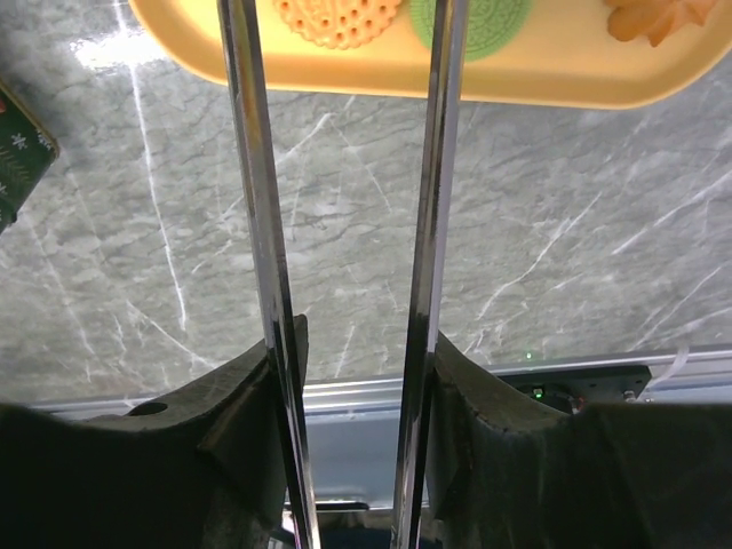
1. Should a rope on the yellow tray seen at x=563, y=60 be pulled leftwards to centre it in the frame?
Yes
2. Say someone nudges the yellow tray seen at x=563, y=60 straight toward the middle of the picture. Would it slide left or right?
Left
